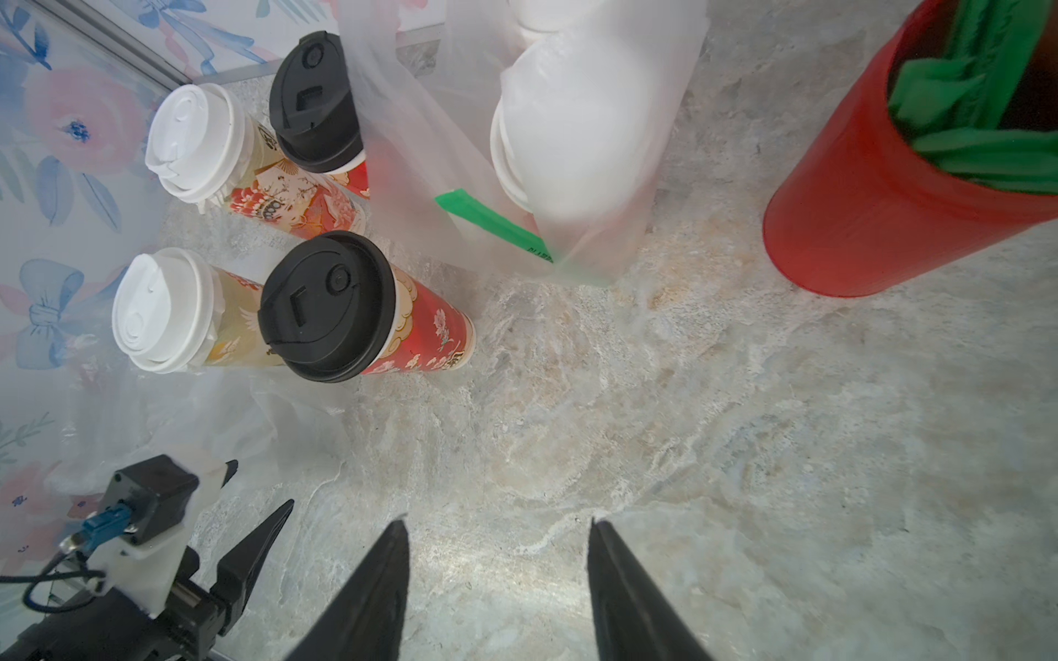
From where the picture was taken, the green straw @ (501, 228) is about 17.3cm away.
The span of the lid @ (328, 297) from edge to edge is 8.2cm.
